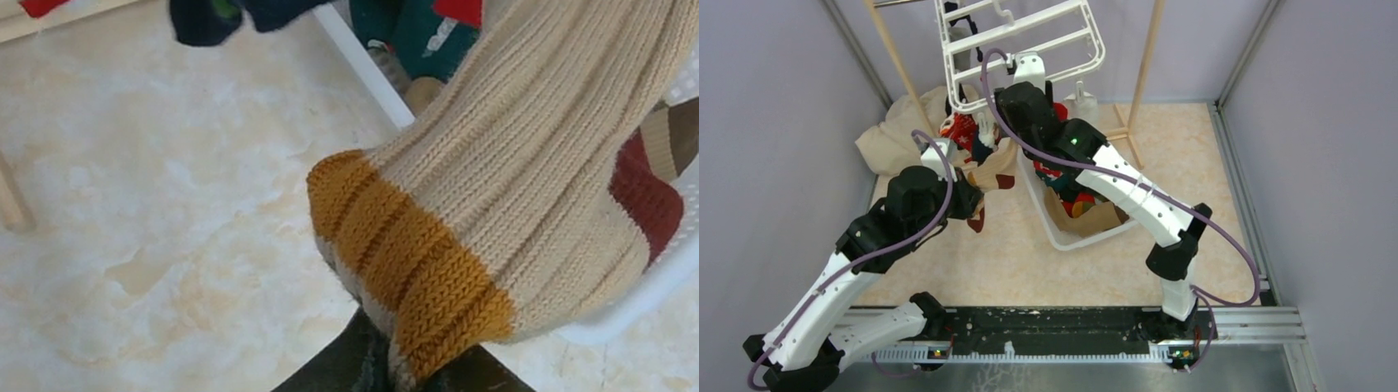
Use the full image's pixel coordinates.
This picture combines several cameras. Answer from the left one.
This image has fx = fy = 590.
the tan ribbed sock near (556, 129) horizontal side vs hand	right
